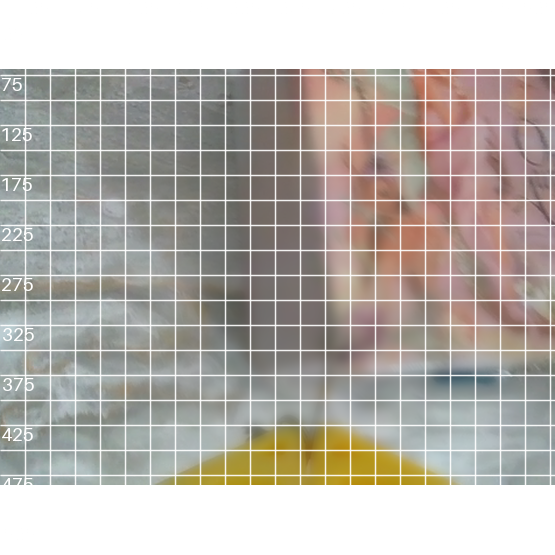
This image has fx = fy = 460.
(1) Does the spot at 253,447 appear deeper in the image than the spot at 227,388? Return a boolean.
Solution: false
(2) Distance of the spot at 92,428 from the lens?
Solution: 19.3cm
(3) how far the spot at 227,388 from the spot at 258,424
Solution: 2.3cm
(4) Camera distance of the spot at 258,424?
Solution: 22.2cm
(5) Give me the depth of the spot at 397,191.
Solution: 18.2cm
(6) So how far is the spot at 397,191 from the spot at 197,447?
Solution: 14.2cm
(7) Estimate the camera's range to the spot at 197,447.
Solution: 20.8cm
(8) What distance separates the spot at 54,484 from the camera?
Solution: 18.3cm
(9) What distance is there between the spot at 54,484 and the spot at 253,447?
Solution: 14.3cm
